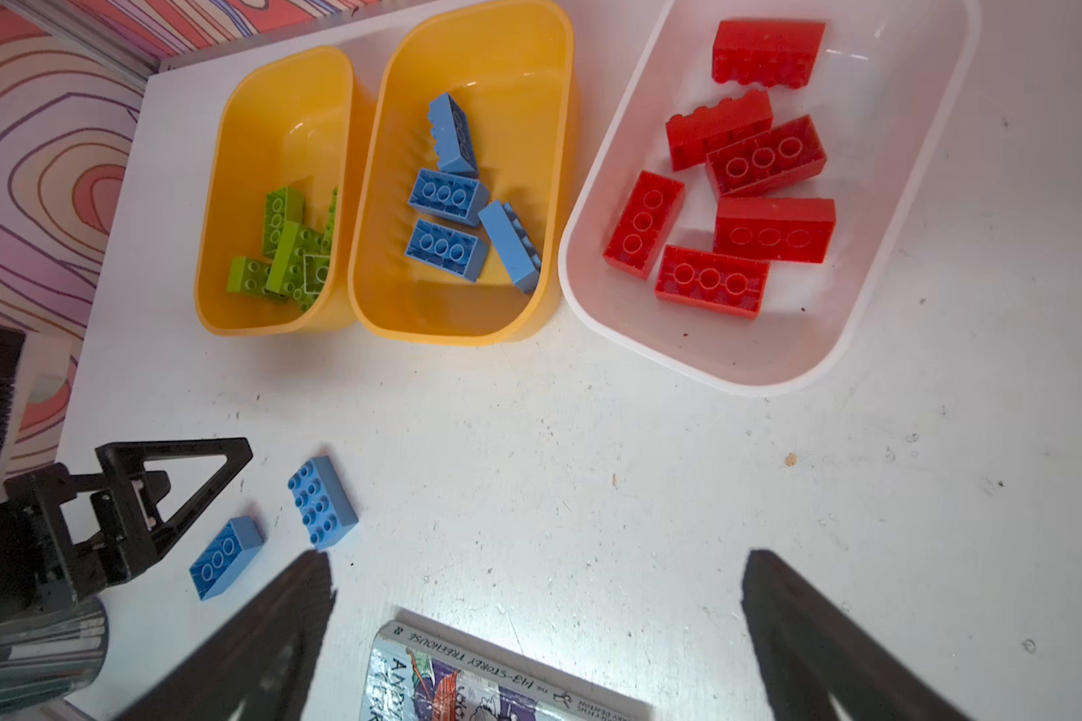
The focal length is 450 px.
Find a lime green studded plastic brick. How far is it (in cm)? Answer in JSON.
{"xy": [248, 271], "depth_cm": 41.1}
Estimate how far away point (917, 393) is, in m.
0.257
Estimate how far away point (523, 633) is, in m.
0.311
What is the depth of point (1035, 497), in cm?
23.2
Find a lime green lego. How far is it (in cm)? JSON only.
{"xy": [284, 202], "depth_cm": 44.9}
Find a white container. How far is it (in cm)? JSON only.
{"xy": [894, 3], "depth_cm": 25.8}
